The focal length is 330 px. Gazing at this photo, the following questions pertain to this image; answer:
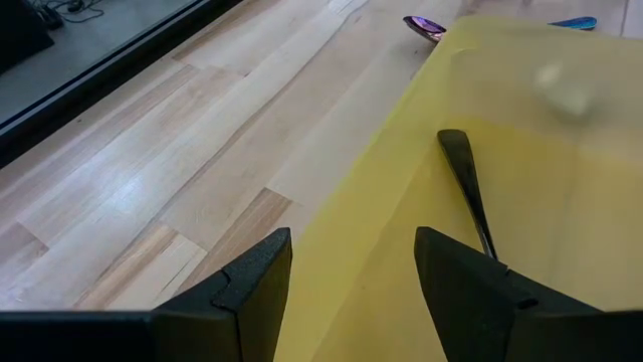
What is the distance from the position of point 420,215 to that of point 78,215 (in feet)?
0.71

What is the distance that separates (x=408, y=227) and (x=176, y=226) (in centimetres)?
14.0

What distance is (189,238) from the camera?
0.19 meters

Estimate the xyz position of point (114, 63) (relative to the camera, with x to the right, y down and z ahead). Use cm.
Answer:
(-18.3, -10.5, 28.1)

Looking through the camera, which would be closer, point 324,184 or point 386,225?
point 386,225

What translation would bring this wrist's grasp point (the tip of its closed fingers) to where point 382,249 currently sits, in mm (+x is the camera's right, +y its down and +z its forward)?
(22, 17, 70)

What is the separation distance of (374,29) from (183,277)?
0.27 metres

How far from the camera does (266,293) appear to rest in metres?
0.08

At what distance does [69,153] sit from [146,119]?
0.06 metres

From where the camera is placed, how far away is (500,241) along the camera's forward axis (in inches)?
7.00

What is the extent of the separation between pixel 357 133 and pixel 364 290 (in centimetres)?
11.1

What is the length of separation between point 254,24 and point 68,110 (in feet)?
0.61

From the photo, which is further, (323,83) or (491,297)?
(323,83)

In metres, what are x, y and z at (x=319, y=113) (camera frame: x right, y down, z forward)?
(-0.003, -0.054, 0.247)

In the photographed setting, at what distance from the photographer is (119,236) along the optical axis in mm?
199

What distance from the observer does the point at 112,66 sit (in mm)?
280

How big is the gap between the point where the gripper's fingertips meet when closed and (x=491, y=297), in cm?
5.1

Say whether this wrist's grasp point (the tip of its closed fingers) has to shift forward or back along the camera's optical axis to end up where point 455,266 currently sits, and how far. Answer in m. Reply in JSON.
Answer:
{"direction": "back", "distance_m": 0.031}

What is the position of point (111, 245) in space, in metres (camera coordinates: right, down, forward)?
(-0.129, 0.037, 0.196)

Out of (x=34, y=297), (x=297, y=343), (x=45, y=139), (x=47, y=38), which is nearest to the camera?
(x=297, y=343)

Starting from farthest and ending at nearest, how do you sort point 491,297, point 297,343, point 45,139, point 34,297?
point 45,139 > point 34,297 > point 297,343 > point 491,297

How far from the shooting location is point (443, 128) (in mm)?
227

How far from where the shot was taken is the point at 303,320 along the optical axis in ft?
0.52

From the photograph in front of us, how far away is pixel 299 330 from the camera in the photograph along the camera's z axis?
0.16 m

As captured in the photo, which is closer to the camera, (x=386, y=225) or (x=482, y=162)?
(x=386, y=225)

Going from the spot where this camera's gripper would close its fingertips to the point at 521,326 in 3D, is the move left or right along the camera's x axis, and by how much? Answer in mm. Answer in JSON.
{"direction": "right", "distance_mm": 25}

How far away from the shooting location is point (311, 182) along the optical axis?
0.21 m
